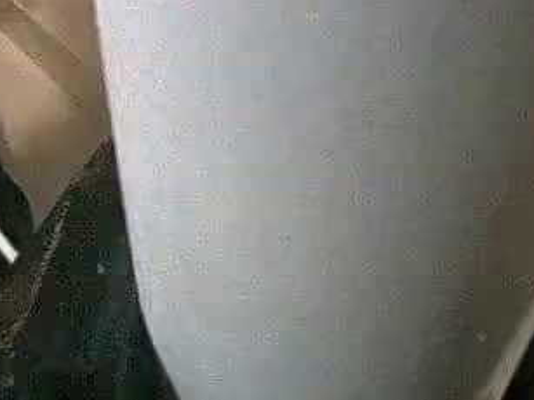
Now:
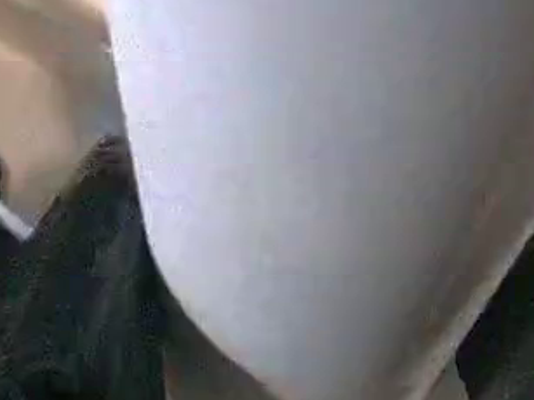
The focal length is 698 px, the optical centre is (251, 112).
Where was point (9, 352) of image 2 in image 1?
on the gripper
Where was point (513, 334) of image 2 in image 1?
on the gripper
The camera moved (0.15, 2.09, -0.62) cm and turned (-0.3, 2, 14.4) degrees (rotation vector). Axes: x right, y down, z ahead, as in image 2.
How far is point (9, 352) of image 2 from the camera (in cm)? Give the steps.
Match in image 1: it moves with the camera, so can't triangulate
Depth by eye ≈ 6.2 cm
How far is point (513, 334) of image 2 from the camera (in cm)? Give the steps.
Match in image 1: it moves with the camera, so can't triangulate
Depth by eye ≈ 8.2 cm
